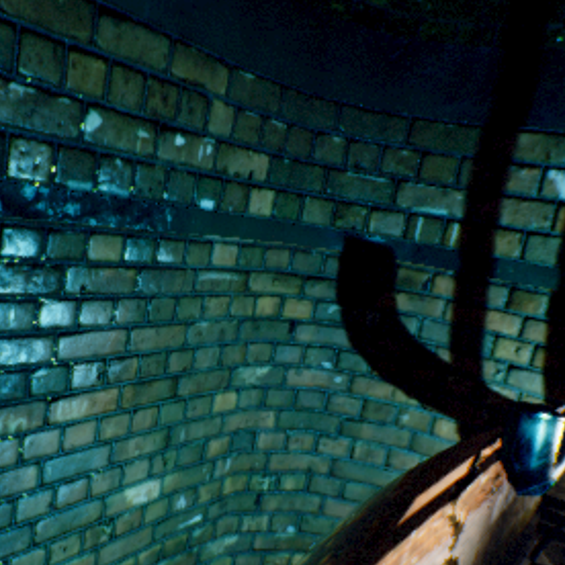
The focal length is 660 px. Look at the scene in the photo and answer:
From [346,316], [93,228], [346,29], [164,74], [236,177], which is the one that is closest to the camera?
[93,228]

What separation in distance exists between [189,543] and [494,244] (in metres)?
1.62

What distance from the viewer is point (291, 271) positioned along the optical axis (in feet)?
8.41

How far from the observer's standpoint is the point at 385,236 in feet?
8.73

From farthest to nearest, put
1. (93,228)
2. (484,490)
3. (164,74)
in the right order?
(484,490), (164,74), (93,228)

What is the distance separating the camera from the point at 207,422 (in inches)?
94.3

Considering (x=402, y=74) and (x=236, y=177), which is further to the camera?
(x=402, y=74)

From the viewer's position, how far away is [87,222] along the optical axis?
1694 millimetres

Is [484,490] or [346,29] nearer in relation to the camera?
[346,29]

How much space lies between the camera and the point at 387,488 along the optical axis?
324 centimetres

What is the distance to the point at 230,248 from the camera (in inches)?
90.5

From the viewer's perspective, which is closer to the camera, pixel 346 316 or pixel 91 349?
pixel 91 349

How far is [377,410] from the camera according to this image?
273 centimetres

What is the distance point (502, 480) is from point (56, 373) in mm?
7333

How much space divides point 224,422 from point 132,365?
0.61 meters

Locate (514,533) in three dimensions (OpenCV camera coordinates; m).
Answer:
(3.48, 3.87, 10.29)

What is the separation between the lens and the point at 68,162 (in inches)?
64.2

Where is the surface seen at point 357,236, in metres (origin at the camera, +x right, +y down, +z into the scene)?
(0.28, -0.17, 2.64)

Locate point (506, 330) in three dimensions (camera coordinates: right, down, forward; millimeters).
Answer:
(815, 191, 2560)

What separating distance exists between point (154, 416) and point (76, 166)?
90 cm

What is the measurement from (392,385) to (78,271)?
147 cm

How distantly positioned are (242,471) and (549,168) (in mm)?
1607

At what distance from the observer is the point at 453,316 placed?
2.63 meters
